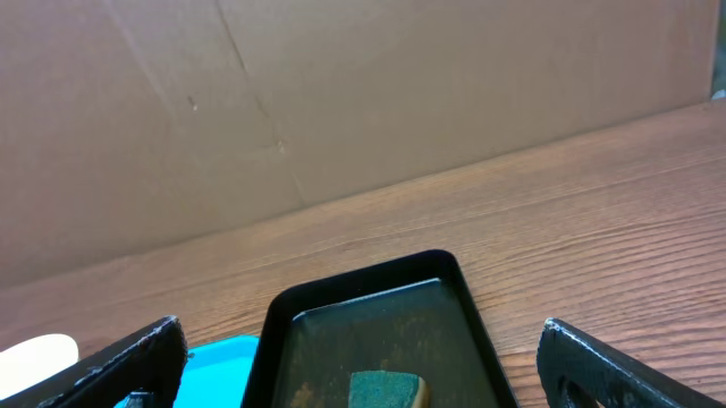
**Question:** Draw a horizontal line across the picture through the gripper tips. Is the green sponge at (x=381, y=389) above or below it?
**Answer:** In the picture, the green sponge at (x=381, y=389) is below the gripper tips.

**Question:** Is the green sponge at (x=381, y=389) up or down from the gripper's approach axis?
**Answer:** It's down.

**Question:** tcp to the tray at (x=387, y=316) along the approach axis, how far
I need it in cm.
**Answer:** 20.4 cm more.

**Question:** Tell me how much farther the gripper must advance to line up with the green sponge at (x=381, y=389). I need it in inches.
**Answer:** About 4.3 in.

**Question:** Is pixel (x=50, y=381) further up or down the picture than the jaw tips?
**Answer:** Pixel (x=50, y=381) is further down in the picture.

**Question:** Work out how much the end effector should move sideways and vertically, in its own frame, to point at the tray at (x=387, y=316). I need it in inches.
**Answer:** Move 1.0 in to the right and 6.9 in down.

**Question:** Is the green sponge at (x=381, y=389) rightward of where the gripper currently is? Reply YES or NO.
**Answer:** YES

